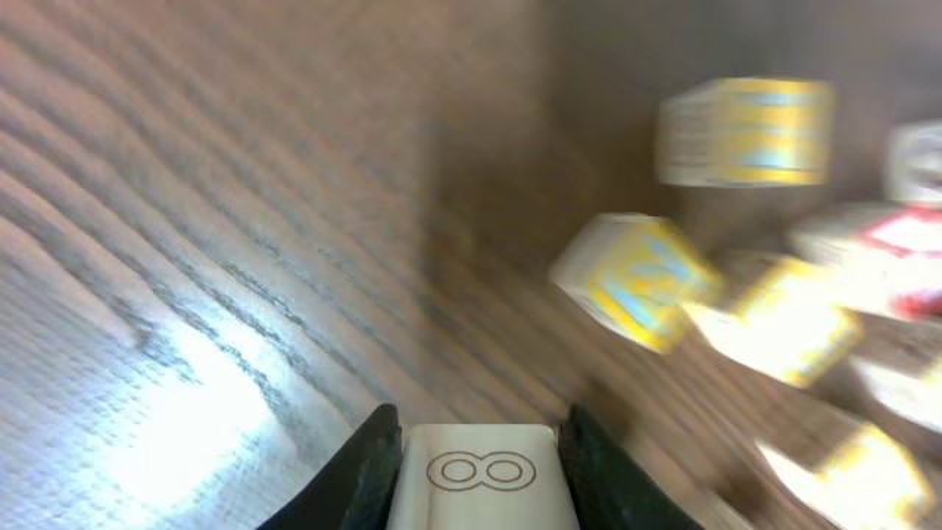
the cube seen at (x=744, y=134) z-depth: 142 millimetres
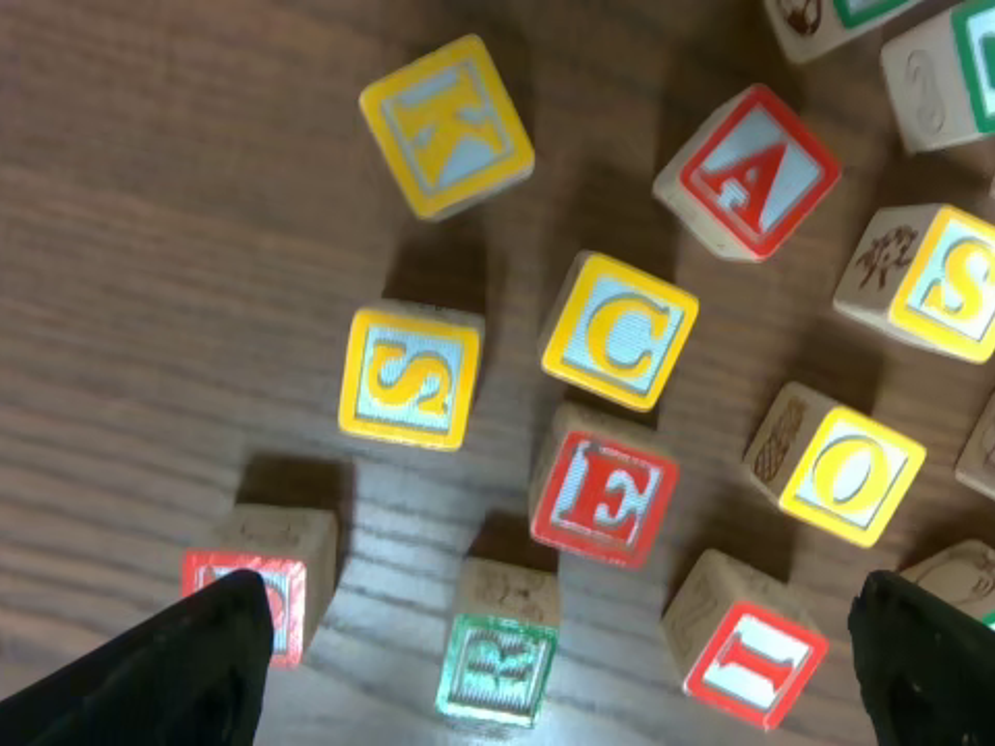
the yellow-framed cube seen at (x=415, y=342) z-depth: 157 millimetres
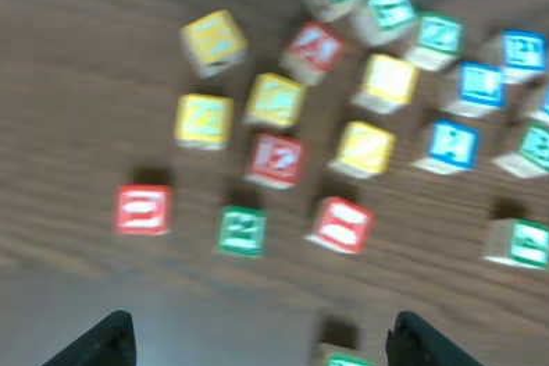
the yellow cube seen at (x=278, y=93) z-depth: 310 millimetres
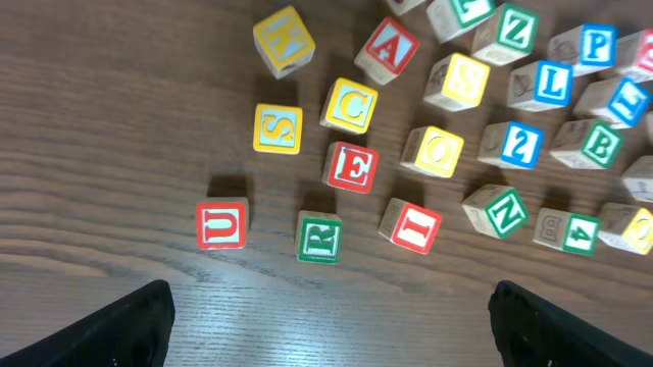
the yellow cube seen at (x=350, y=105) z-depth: 219 millimetres
